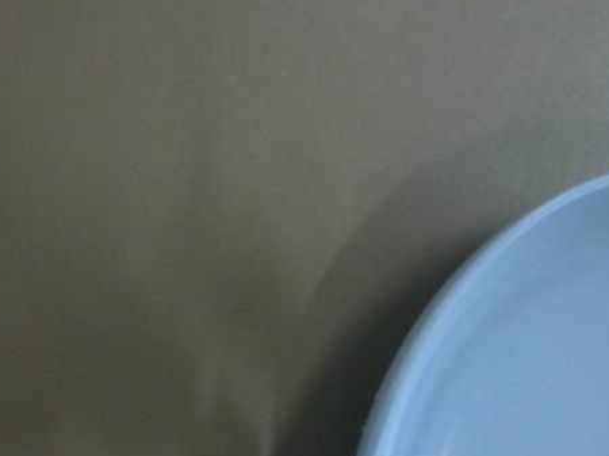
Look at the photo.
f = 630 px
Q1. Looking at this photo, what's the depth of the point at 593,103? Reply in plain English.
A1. The point at 593,103 lies at roughly 0.201m from the camera.

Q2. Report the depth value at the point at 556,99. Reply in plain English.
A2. The scene depth at the point at 556,99 is 0.195m.

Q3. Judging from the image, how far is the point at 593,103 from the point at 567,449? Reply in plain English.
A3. In the real scene, the point at 593,103 and the point at 567,449 are separated by 0.112m, point to point.

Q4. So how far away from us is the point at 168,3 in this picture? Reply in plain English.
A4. The camera sees the point at 168,3 at a depth of 0.150m.

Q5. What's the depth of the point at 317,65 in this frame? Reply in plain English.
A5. The picture puts the point at 317,65 at a depth of 0.165m.

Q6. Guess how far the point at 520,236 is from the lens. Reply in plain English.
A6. The point at 520,236 is at a depth of 0.172m.

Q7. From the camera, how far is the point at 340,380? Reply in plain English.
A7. The range from the camera to the point at 340,380 is 0.173m.

